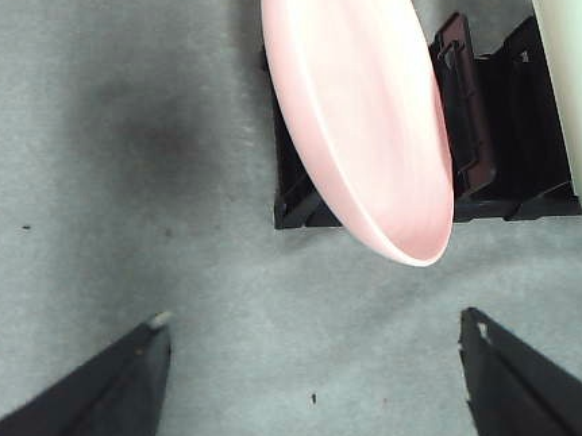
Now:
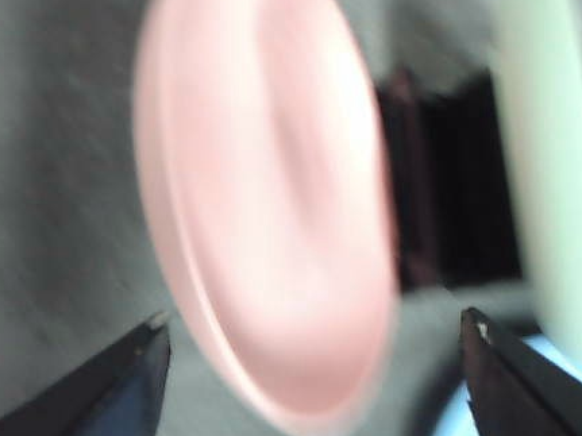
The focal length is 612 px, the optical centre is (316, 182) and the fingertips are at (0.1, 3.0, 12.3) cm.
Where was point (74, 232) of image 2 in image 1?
[192, 156]
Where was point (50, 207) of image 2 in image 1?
[173, 136]
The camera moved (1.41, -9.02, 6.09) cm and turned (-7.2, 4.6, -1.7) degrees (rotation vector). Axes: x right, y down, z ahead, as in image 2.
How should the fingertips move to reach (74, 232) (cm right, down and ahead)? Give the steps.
Same point in image 1: (192, 156)
Lens distortion: small
With the camera's turn undone = (192, 156) rotated by (7.2, -4.6, 1.7) degrees = (140, 72)
Disparity in y = 72 − 232 = -160 px
Pixels from centre = 72 − 182 = -110 px
Depth = (focal length × move down − pixels from centre × move ahead) / disparity = (612 × (-9.02) − (-110) × 6.09) / (-160) = (-5520.24 − (-669.9)) / (-160) = -4850.34 / (-160) = 30.3 cm
Right of the camera = (x − centre x) × depth / focal length = (74 − 316) × 30.3 / 612 = -12.0 cm
Down from the camera = (y − centre y) × depth / focal length = (232 − 182) × 30.3 / 612 = 2.5 cm
From the fingertips = (right, down, depth) − fingertips = (-12.0, 2.5, 30.3) − (0.1, 3.0, 12.3) = (-12.1, -0.5, 18.0) cm
Between the fingers? no
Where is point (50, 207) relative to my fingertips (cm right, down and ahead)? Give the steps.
Same point in image 1: (173, 136)
Lens distortion: small
With the camera's turn undone = (173, 136) rotated by (7.2, -4.6, 1.7) degrees = (120, 50)
Disparity in y = 50 − 207 = -157 px
Pixels from centre = 50 − 182 = -132 px
Depth = (focal length × move down − pixels from centre × move ahead) / disparity = (612 × (-9.02) − (-132) × 6.09) / (-157) = (-5520.24 − (-803.88)) / (-157) = -4716.36 / (-157) = 30.0 cm
Right of the camera = (x − centre x) × depth / focal length = (50 − 316) × 30.0 / 612 = -13.0 cm
Down from the camera = (y − centre y) × depth / focal length = (207 − 182) × 30.0 / 612 = 1.2 cm
From the fingertips = (right, down, depth) − fingertips = (-13.0, 1.2, 30.0) − (0.1, 3.0, 12.3) = (-13.1, -1.8, 17.7) cm
Between the fingers? no
